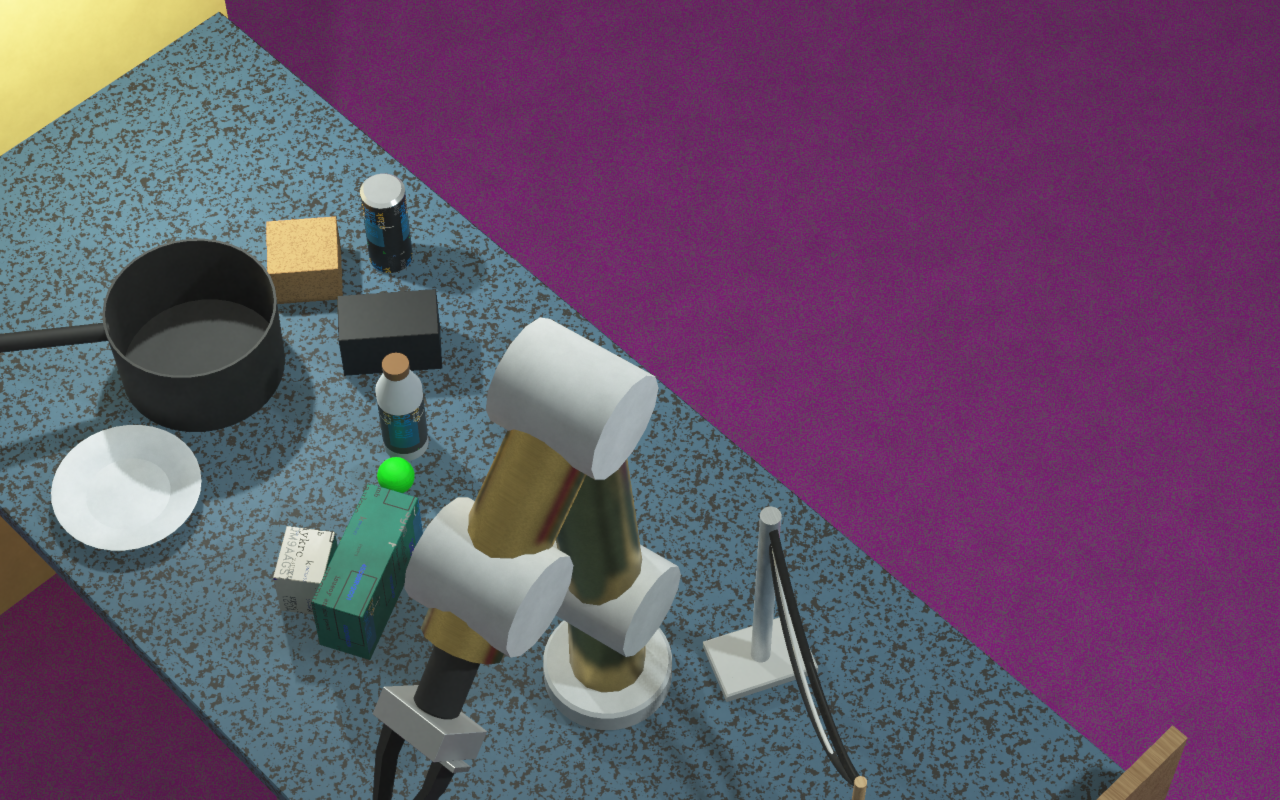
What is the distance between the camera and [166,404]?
9.898 feet

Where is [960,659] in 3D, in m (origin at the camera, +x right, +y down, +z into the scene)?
(0.353, 0.286, 2.887)

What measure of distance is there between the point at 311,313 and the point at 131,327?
0.214m

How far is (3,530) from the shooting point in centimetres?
381.1

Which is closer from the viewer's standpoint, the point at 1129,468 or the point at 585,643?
the point at 585,643

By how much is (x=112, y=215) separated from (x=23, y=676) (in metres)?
0.939

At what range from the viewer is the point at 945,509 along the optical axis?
4.045m

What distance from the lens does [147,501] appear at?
9.847ft

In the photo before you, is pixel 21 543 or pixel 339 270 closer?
pixel 339 270

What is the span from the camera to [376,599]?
284.4cm

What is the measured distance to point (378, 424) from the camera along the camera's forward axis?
120.72 inches

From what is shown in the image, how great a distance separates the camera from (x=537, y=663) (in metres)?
2.885

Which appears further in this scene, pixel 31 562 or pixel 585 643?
pixel 31 562

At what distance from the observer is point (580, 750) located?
2825mm

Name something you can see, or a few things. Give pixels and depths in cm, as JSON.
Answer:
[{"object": "box", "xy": [389, 330], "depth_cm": 305.4}]

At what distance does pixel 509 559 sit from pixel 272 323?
0.735m

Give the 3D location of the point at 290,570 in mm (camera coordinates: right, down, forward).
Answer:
(-382, 187, 2869)

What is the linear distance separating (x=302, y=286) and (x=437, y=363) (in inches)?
7.61
